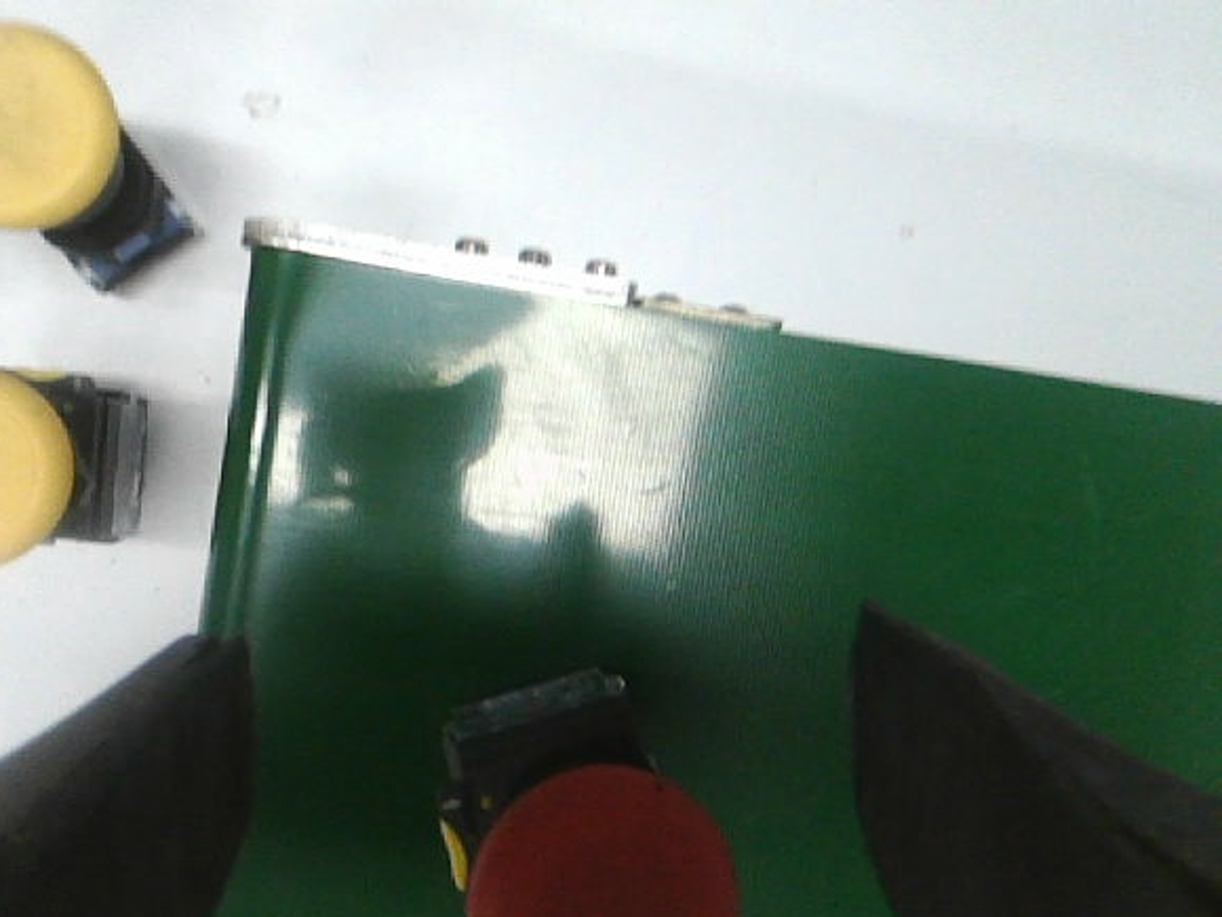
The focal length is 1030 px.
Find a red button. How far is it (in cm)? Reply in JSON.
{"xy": [601, 890], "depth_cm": 13.1}
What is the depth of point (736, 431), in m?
0.220
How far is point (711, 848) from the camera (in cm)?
13.4
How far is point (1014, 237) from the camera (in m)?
0.298
